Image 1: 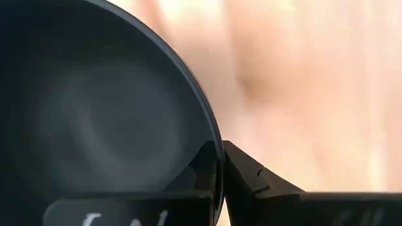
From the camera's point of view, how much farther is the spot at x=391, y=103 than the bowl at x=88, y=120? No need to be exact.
23 mm.
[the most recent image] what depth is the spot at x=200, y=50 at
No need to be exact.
172 mm.
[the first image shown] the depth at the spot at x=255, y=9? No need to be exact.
158 mm.
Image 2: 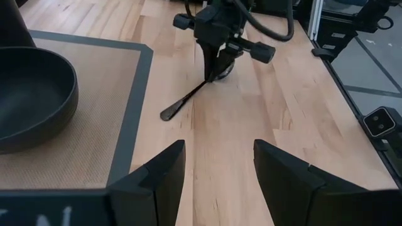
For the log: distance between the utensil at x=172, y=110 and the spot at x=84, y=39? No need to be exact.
253 mm.
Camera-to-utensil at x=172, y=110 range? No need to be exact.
343 mm.
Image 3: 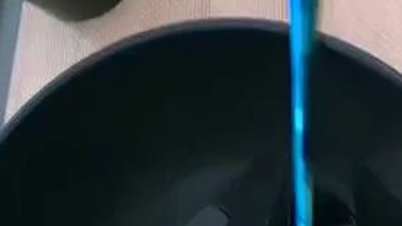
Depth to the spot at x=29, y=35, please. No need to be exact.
241 mm.
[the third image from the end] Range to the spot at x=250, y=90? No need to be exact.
176 mm.
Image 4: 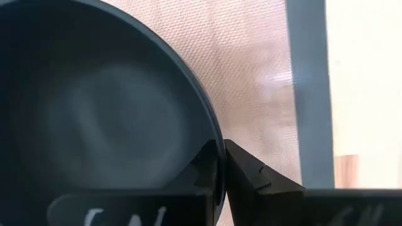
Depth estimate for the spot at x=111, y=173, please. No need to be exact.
145 mm.
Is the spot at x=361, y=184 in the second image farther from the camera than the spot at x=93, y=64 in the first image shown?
Yes.
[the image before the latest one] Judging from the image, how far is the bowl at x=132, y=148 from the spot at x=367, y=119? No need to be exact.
74 mm.
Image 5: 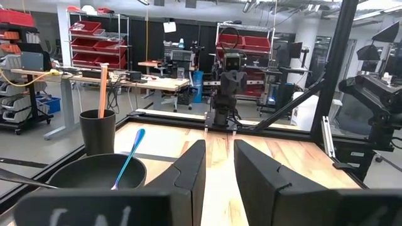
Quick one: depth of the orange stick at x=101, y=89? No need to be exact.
404 mm.
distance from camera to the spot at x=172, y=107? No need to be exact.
3830 mm.
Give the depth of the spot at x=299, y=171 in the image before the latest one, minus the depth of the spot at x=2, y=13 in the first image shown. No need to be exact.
65 mm.
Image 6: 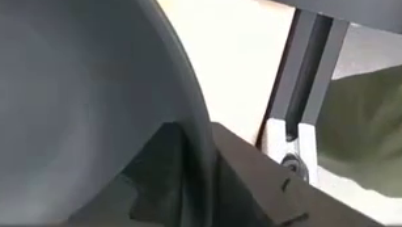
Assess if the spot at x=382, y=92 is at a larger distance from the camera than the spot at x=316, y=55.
Yes.
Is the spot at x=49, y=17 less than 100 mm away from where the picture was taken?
No.
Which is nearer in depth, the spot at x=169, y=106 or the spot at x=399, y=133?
The spot at x=169, y=106.
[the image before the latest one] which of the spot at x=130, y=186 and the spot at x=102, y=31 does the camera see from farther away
The spot at x=102, y=31.
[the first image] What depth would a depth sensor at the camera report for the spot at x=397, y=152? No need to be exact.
174 mm.
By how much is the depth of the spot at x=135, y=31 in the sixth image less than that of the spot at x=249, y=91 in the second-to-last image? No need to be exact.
4329 mm.
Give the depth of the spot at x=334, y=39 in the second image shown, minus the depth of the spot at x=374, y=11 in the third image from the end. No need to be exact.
576 mm.
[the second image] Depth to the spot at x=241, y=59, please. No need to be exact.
470 mm.
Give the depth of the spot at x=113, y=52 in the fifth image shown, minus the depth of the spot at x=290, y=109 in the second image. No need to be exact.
4003 mm.
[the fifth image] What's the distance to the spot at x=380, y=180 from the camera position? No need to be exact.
2250 mm.
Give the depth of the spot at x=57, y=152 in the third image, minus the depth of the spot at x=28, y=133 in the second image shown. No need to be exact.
-73 mm.
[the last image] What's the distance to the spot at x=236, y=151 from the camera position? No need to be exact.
88 mm.
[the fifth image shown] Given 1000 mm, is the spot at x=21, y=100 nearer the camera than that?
No.
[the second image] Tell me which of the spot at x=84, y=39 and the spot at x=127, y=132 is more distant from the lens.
The spot at x=84, y=39.
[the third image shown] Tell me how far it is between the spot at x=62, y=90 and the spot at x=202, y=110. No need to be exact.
39 mm.
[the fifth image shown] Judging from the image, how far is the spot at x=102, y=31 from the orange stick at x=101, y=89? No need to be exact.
4814 mm.
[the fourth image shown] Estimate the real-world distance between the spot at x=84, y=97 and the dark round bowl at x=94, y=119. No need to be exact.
16 mm.
